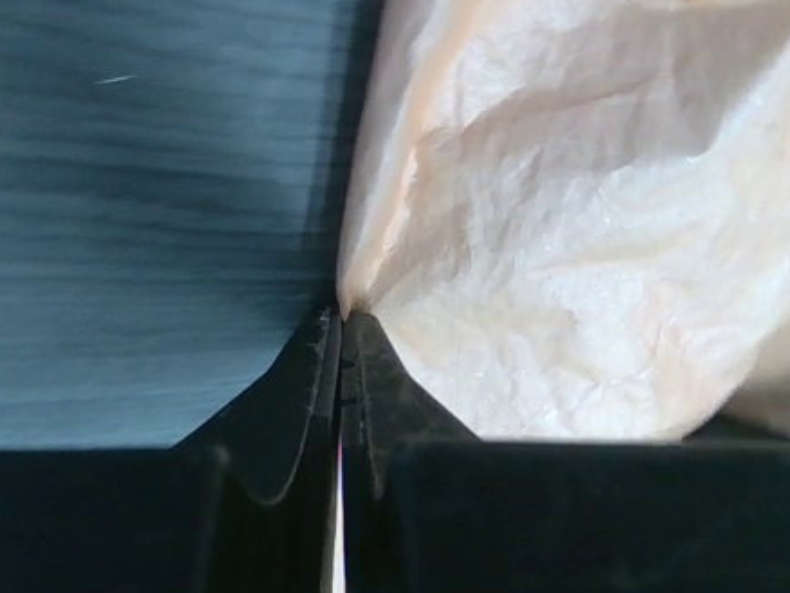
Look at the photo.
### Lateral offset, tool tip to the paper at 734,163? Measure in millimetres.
85 mm to the right.

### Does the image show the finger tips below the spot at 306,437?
No.

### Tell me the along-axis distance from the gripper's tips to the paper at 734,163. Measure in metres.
0.033 m.

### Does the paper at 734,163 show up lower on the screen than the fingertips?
No.

